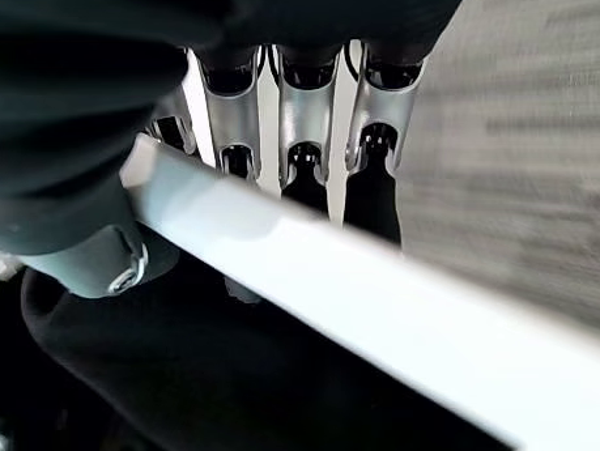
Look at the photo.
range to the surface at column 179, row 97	0.10 meters
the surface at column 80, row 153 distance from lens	0.06 meters
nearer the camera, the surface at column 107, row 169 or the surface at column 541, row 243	the surface at column 107, row 169
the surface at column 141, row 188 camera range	0.09 meters
